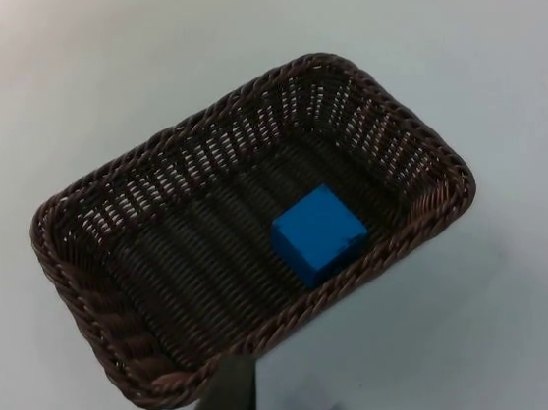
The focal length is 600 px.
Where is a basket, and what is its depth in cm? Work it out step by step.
Pixel: (152, 249)
Edge pixels: (79, 328), (405, 108)
Apparent size = √((405 - 79)² + (328 - 108)²) = 393 px
True size ≈ 29.2 cm
Depth = focal length × true size / apparent size = 600 × 29.2 / 393 = 44.6 cm
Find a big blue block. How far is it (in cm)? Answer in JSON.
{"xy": [318, 235], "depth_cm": 42.3}
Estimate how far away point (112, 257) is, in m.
0.485
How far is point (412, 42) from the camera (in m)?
0.593
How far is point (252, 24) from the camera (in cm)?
61.3
